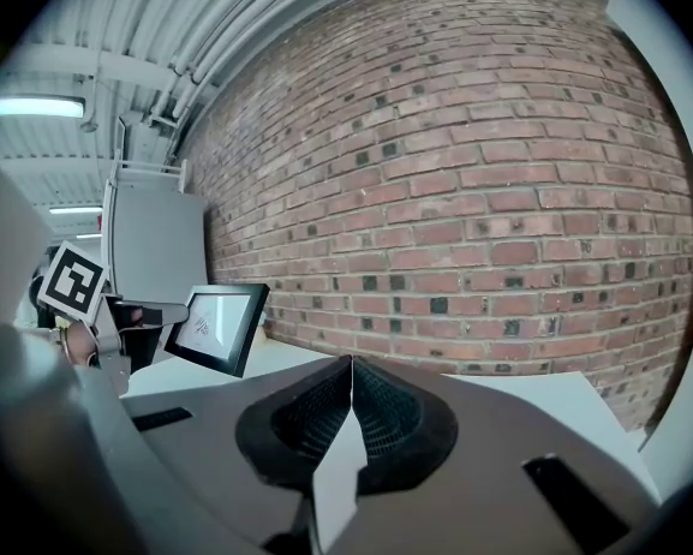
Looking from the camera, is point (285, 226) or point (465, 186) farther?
point (285, 226)

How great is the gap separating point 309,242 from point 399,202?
0.305 m

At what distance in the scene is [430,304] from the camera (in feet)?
1.365

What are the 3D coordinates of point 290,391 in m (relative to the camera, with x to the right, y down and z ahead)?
(-0.024, 0.048, 0.069)

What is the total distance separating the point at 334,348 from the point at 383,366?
525mm

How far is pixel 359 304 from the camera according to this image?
1.689 ft

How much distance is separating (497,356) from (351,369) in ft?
1.485

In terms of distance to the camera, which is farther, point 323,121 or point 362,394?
point 323,121

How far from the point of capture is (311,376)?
3.31 inches

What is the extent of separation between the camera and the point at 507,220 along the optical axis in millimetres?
303

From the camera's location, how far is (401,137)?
0.386 m

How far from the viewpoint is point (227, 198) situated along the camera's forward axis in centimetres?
82.1

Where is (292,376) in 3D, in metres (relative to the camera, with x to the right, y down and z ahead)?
(-0.027, 0.050, 0.084)

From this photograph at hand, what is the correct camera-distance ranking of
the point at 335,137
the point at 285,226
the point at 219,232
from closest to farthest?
the point at 335,137 < the point at 285,226 < the point at 219,232

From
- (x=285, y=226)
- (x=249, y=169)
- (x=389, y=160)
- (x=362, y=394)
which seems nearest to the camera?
(x=362, y=394)

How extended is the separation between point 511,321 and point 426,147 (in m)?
0.459

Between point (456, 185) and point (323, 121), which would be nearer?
point (456, 185)

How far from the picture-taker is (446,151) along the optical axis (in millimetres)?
341

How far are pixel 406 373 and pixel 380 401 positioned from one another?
2.0 cm

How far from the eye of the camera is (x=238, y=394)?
64mm

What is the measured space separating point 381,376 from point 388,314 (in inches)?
15.91

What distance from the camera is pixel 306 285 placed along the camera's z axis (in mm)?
605

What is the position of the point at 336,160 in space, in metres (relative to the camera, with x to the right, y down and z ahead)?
(-0.031, -0.349, 0.485)
